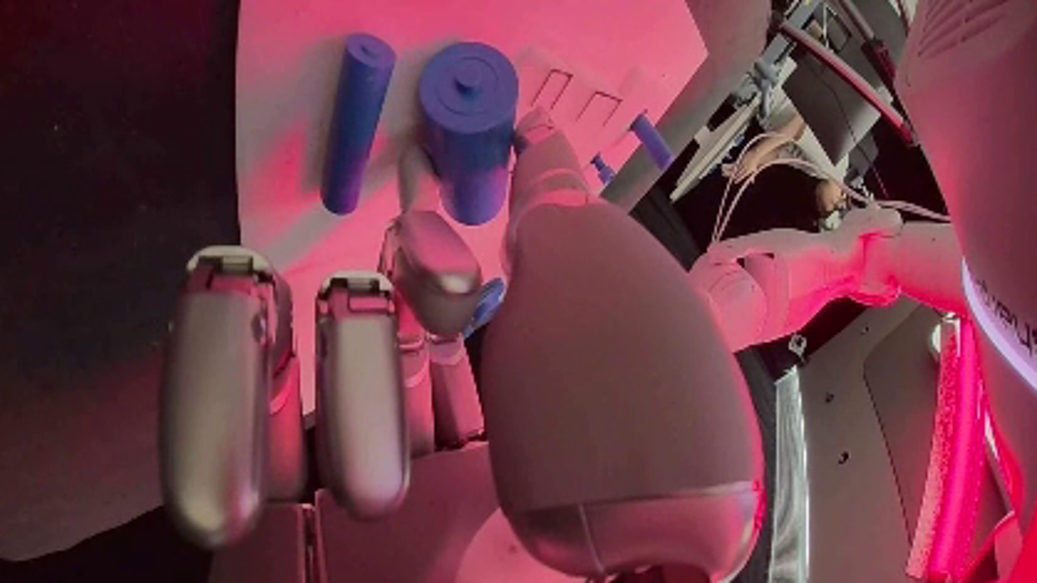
What's the end-to-end length of the thin blue peg?
A) 48 mm
B) 102 mm
C) 70 mm
D) 33 mm
A) 48 mm
Identify whichever of the thick blue cylinder and the thin blue peg lies farther from the camera.
A) the thin blue peg
B) the thick blue cylinder
B) the thick blue cylinder
